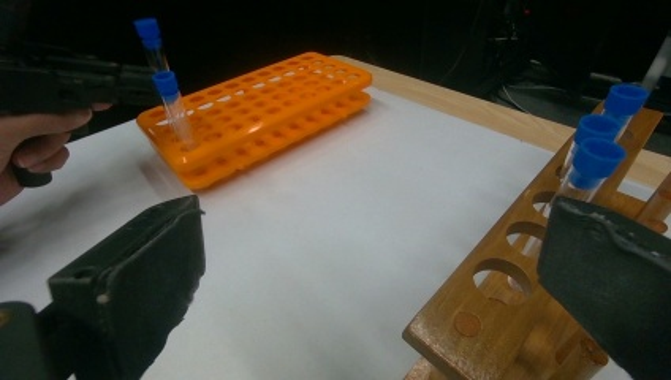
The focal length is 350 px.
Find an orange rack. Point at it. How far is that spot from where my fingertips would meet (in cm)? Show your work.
Where the fingertips would meet: pixel (361, 209), depth ~ 11.2 cm
Orange rack: pixel (269, 102), depth ~ 36.6 cm
Forward = object depth - fingertip depth = 36.6 - 11.2 = 25.4 cm
Right of the fingertips ~ -7.8 cm
Down from the fingertips ~ -9.9 cm
Distance = sqrt(forward**2 + right**2 + down**2) = sqrt(25.4**2 + (-7.8)**2 + (-9.9)**2) = 28.4 cm
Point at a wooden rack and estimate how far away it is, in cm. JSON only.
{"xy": [505, 285], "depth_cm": 21.7}
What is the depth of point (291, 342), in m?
0.216
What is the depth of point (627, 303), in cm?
6.5
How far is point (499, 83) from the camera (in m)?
1.729
